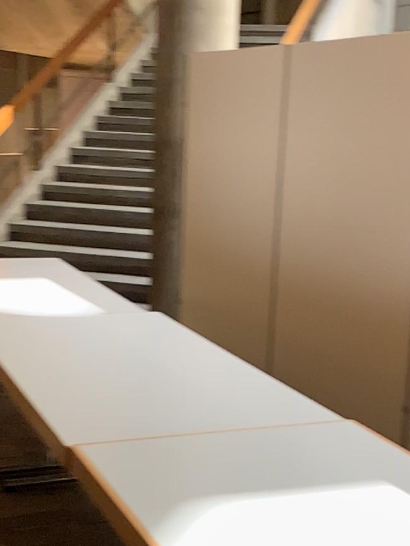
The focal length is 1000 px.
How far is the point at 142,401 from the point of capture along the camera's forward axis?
2992 millimetres

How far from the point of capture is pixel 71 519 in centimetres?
389

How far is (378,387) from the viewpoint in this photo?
14.1 ft

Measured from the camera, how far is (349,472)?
2455 millimetres

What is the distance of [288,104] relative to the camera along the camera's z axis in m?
4.95

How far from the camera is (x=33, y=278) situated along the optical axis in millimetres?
4985

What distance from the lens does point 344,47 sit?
4499 millimetres

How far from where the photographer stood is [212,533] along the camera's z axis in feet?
6.76

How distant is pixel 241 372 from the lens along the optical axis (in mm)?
3446
